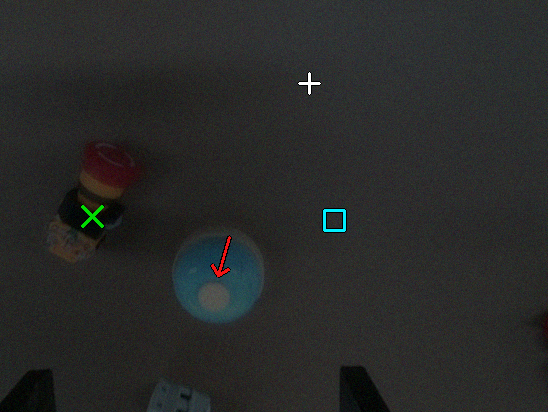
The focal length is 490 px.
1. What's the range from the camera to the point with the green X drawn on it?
about 29.9 centimeters
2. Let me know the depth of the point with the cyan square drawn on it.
about 33.4 centimeters
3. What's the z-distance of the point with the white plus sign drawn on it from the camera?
about 30.5 centimeters
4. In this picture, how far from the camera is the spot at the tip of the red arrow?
about 30.4 centimeters
